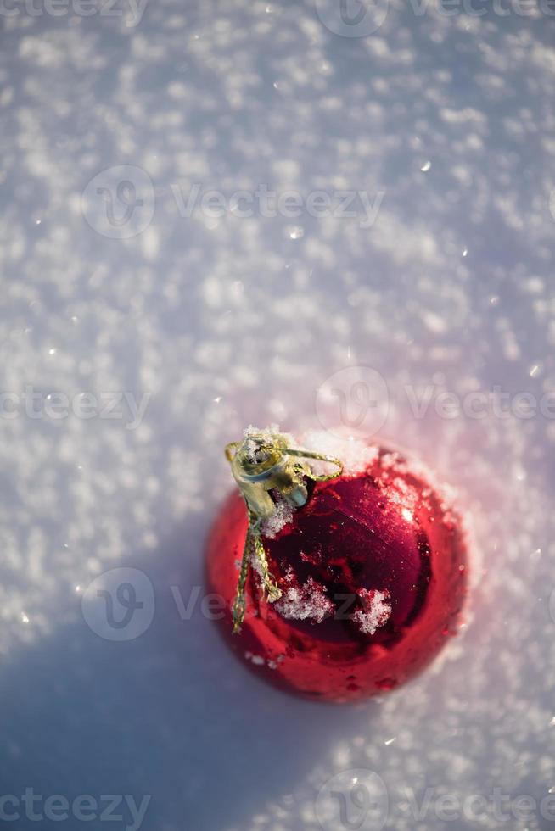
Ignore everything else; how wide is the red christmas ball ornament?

5.8 cm.

